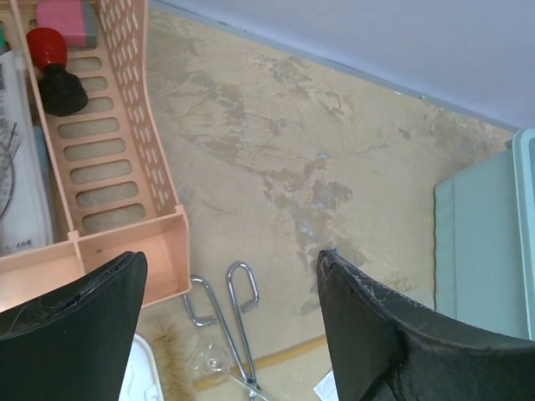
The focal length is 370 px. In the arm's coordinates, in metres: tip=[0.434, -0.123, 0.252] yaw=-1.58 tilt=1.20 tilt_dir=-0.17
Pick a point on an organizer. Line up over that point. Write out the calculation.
Organizer: pixel (168, 245)
Going straight down, the gripper lands at: (145, 299)
Offset right in the image ~ 0.016 m
Offset up in the image ~ 0.050 m
Image right, in the arm's axes = (cos(yaw), sin(yaw)) = (cos(-1.58), sin(-1.58)) = (-0.009, -1.000)
Image up, in the arm's axes = (-sin(yaw), cos(yaw)) = (1.000, -0.009)
Move = offset right * image right + offset up * image up = 0.016 * (-0.009, -1.000) + 0.050 * (1.000, -0.009) = (0.050, -0.016) m
New position = tip + move = (0.434, -0.123) + (0.050, -0.016) = (0.484, -0.139) m
Length of the move = sqrt(0.050**2 + (-0.016)**2) = 0.052 m
Lined up before the move (within 0.02 m)? 0.052 >= 0.02, so no
